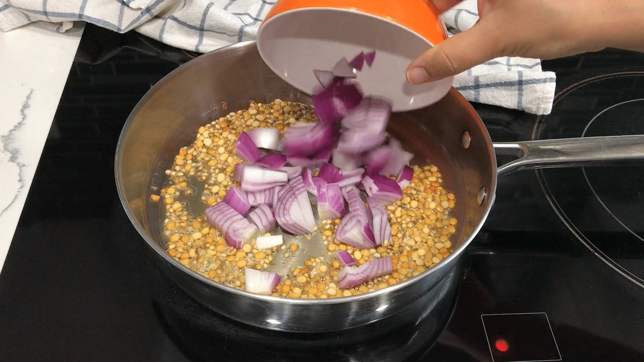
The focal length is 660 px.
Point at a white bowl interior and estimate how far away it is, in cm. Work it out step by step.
Location: (347, 41)
Edge pixels: (259, 31), (452, 81)
Size in pixels = sqrt((452 - 259)^2 + (81 - 31)^2) = 199 px
Actual size ≈ 12.6 cm
Depth = focal length * actual size / size in pixels = 660 * 12.6 / 199 = 41.8 cm
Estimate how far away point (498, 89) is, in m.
0.468
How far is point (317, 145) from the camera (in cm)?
42.9
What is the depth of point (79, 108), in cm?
45.7
